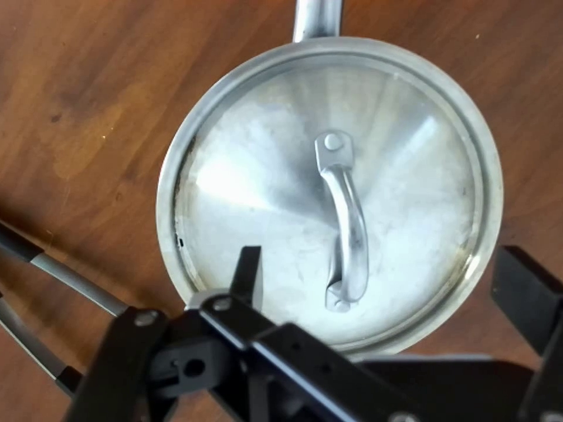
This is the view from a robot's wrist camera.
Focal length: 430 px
**Question:** How far apart, point to point, are the lid at pixel 265,234 and the spot at pixel 317,285, in cm? Roughly is fine.
**Answer:** 4 cm

**Question:** For this image, determine the depth of the spot at pixel 299,366. Use cm. Roughly is fine.
**Answer:** 8 cm

**Question:** Find out if the lid at pixel 265,234 is farther than 11 cm from the camera
Yes or no?
**Answer:** Yes

